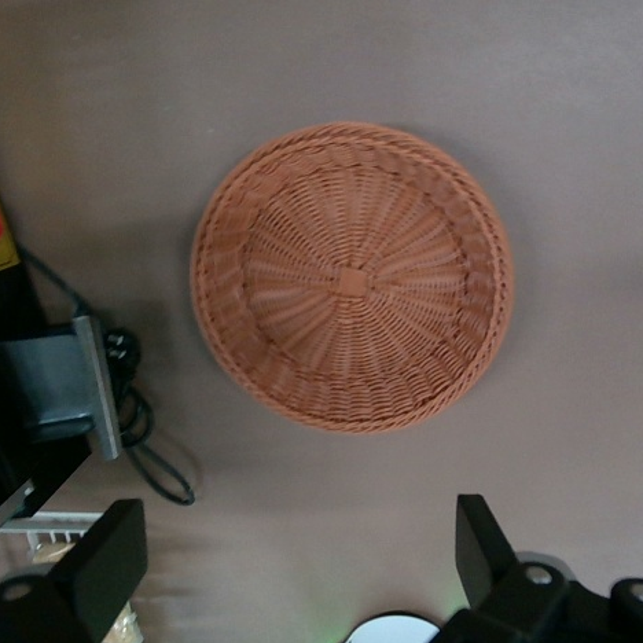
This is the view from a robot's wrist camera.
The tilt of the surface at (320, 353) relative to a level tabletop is 2 deg.
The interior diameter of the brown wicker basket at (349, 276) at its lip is 27.3 cm.
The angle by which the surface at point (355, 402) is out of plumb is 37 deg.
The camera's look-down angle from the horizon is 68 deg.
